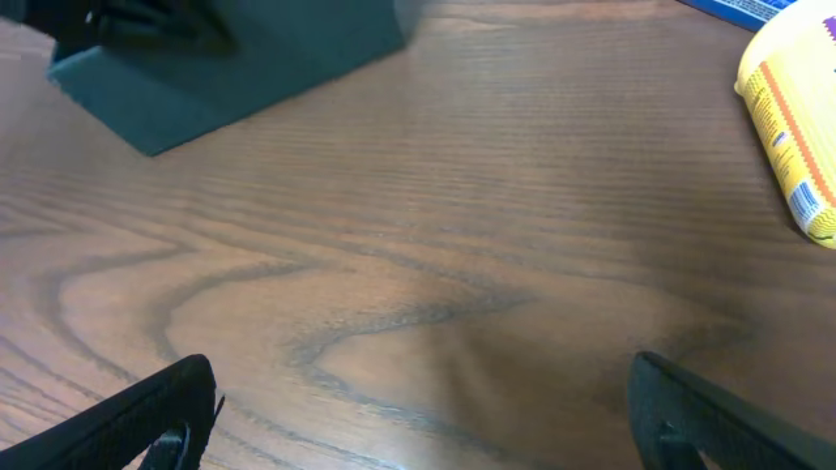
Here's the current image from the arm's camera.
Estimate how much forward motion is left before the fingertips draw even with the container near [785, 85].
0.100 m
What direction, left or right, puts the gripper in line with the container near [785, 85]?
right
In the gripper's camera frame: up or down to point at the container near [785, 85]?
up
